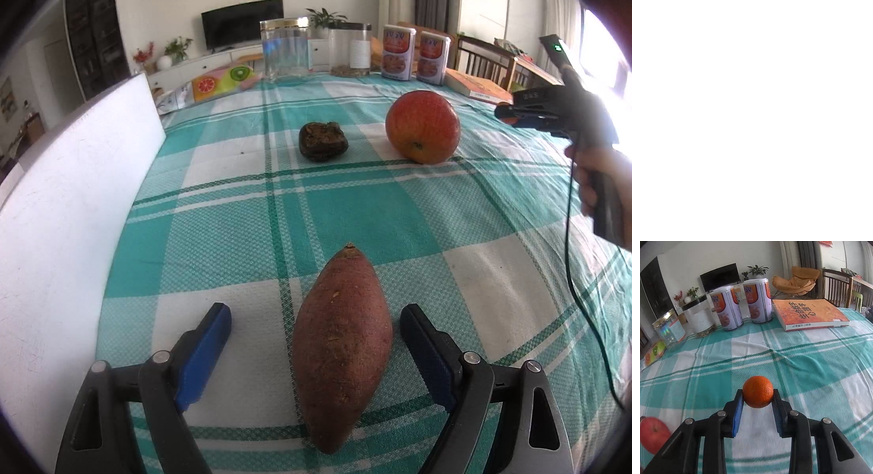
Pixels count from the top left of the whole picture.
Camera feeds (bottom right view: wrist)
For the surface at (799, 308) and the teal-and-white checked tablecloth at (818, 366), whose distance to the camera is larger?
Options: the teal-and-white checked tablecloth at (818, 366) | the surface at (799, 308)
the surface at (799, 308)
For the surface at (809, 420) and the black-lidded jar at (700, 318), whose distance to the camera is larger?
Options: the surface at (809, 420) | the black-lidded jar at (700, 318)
the black-lidded jar at (700, 318)
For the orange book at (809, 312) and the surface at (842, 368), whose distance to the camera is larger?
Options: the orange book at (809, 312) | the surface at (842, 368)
the orange book at (809, 312)
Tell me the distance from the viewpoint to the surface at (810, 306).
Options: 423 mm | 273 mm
273 mm
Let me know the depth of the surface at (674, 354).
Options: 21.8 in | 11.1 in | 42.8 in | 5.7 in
11.1 in
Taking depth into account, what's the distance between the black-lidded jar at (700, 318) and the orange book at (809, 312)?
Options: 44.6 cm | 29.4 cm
29.4 cm
